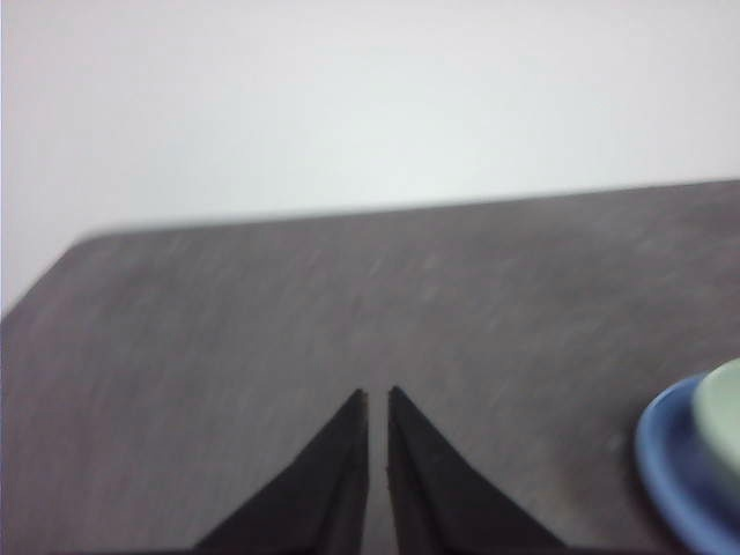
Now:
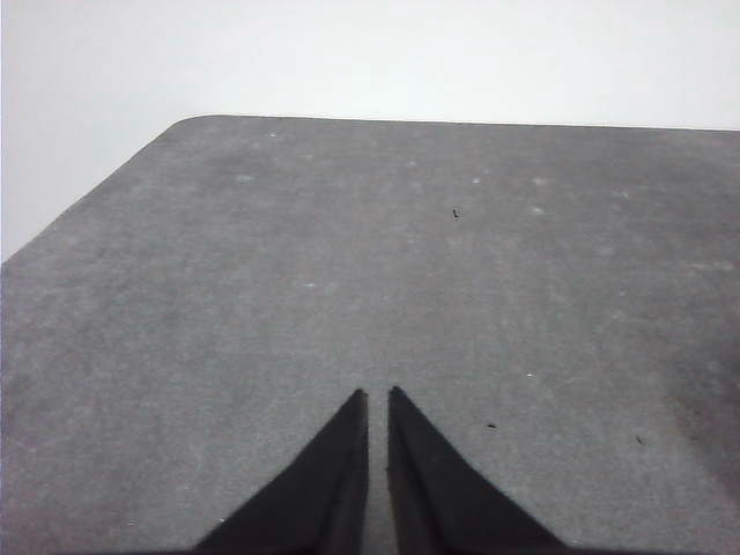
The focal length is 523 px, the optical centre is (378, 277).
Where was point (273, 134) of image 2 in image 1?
[172, 248]
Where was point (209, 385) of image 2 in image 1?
[119, 531]
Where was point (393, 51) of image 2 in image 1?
[283, 157]
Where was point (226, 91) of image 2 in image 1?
[122, 210]
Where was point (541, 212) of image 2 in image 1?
[434, 292]
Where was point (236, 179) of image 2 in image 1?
[138, 300]
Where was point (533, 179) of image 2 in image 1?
[425, 261]
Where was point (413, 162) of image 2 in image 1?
[314, 258]
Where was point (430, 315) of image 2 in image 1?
hidden
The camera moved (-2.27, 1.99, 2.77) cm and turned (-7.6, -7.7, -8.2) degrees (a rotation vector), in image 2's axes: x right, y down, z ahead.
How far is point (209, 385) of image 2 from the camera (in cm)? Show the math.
In image 1: (119, 531)
Lens distortion: small
With the camera's turn undone = (119, 531) rotated by (7.6, 7.7, 8.2) degrees = (186, 409)
Disparity in y = 409 - 385 = 24 px
Pixels from centre = 409 - 277 = 132 px
Depth = (focal length * move down - pixels from centre * move ahead) / disparity = (523 * 1.99 - 132 * 2.77) / 24 = (1040.77 - 365.64) / 24 = 675.13 / 24 = 28.1 cm
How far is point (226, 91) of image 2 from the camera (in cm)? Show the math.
In image 1: (122, 210)
Lens distortion: small
With the camera's turn undone = (122, 210) rotated by (7.6, 7.7, 8.2) degrees = (214, 113)
Disparity in y = 113 - 91 = 22 px
Pixels from centre = 113 - 277 = -164 px
Depth = (focal length * move down - pixels from centre * move ahead) / disparity = (523 * 1.99 - (-164) * 2.77) / 22 = (1040.77 - (-454.28)) / 22 = 1495.05 / 22 = 68.0 cm
